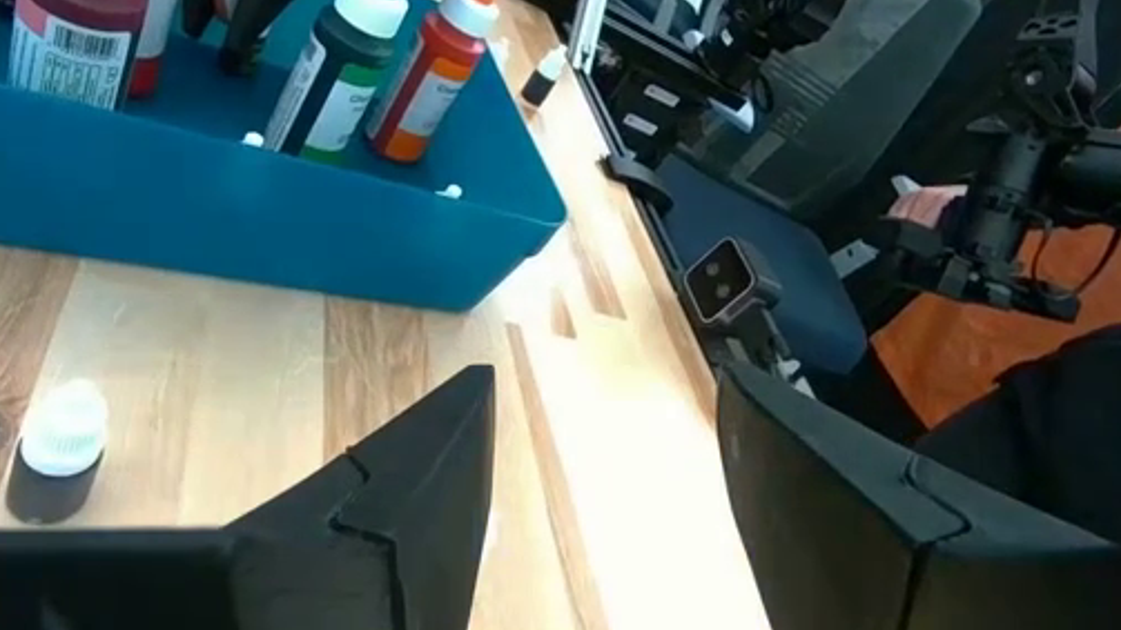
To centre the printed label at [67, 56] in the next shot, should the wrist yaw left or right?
left
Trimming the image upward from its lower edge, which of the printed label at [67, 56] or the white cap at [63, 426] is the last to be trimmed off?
the printed label
